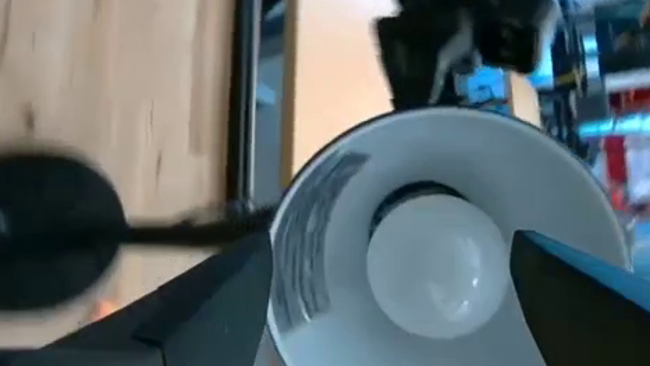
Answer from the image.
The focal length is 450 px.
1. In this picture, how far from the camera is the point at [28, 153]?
0.361 m
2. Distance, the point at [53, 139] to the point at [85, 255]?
0.098 m
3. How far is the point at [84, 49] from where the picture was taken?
0.402 m
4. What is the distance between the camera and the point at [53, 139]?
0.377 m
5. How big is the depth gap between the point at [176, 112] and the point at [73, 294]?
0.100 m
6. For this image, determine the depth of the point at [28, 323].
0.353 m
